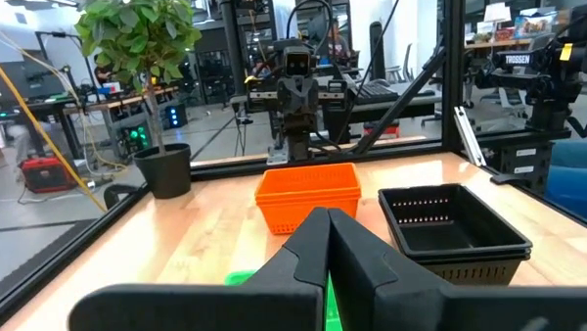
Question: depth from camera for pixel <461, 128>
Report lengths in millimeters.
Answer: 698

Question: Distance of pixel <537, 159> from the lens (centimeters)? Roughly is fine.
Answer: 79

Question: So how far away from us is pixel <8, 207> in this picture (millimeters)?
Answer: 3286

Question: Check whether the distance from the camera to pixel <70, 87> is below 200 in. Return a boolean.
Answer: true

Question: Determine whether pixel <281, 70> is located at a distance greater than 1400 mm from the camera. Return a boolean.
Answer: false

